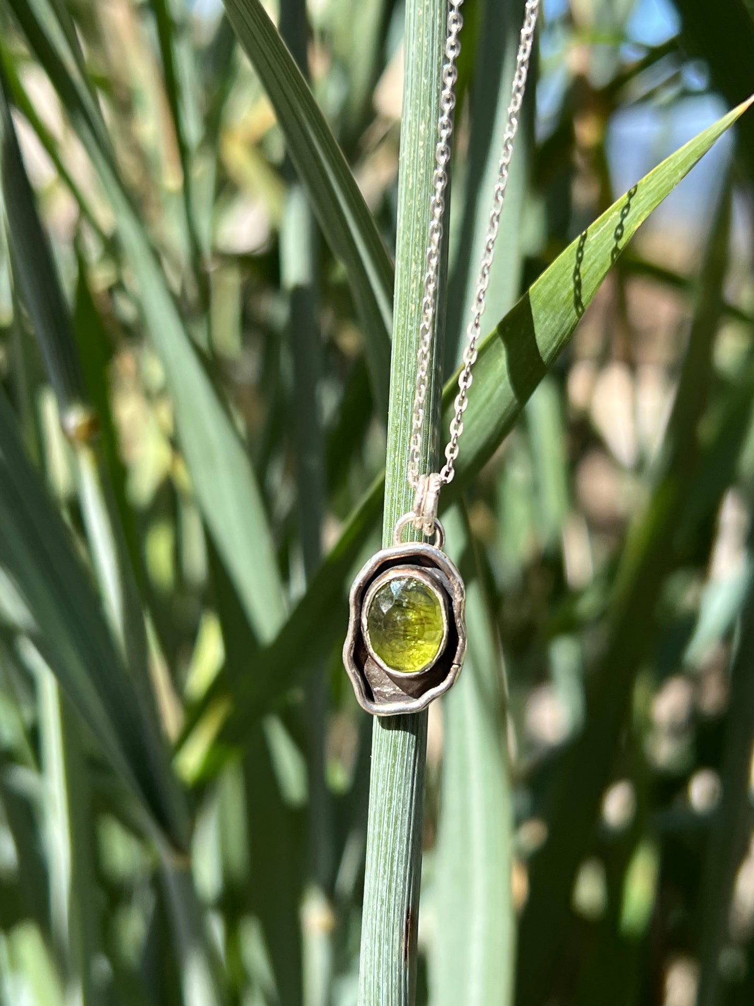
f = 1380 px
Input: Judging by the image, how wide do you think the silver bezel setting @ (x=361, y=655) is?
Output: 1.2 centimetres
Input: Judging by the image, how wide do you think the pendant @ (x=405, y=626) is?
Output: 1.2 centimetres
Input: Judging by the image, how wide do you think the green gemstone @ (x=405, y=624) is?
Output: 0.8 centimetres
